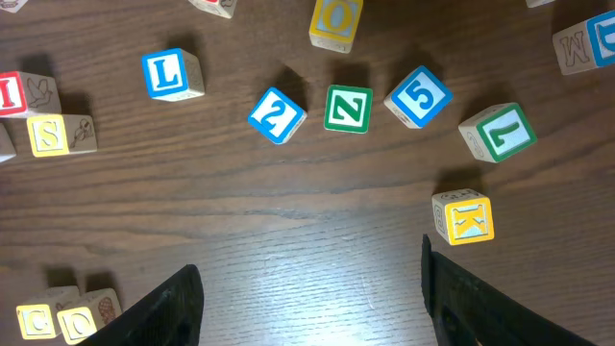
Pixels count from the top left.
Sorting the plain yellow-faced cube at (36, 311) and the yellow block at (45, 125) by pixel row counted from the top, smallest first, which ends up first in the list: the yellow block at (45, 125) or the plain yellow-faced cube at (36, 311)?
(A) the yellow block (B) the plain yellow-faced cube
(A)
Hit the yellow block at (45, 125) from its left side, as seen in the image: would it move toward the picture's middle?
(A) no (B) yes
(B)
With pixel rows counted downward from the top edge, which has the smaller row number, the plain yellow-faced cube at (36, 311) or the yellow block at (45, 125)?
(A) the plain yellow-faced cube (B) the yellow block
(B)
